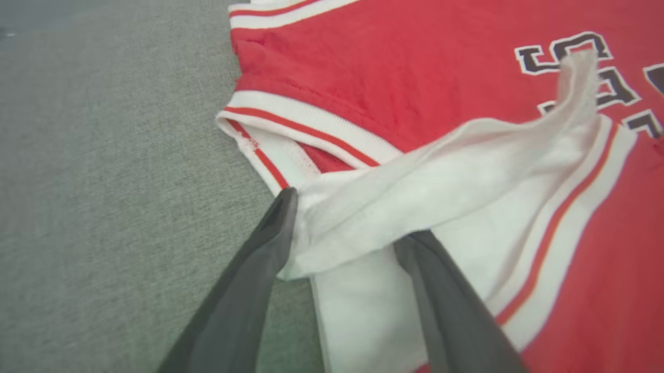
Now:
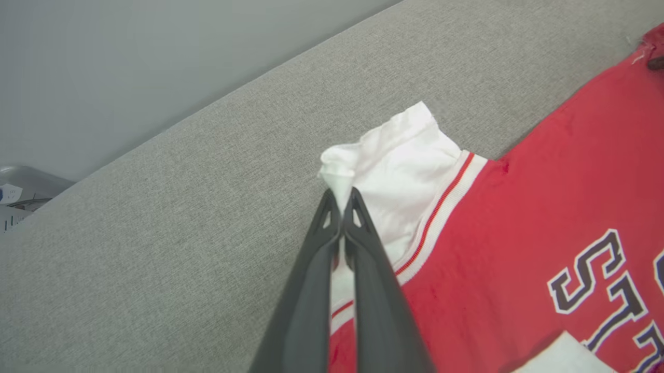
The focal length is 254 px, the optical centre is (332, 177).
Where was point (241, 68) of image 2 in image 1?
out of view
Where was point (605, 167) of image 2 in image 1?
out of view
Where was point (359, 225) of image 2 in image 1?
moved
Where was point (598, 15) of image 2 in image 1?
out of view
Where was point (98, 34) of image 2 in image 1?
out of view
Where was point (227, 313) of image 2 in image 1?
[177, 117]
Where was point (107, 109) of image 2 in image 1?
out of view
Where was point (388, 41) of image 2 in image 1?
out of view
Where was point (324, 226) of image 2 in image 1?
moved
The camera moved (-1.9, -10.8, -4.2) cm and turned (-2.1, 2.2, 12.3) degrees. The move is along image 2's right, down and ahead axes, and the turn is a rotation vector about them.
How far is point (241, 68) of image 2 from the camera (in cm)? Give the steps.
In image 1: out of view, so can't triangulate
Depth by eye ~ 43.8 cm
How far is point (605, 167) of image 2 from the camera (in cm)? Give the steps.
In image 1: out of view, so can't triangulate
Depth by eye ~ 18.8 cm
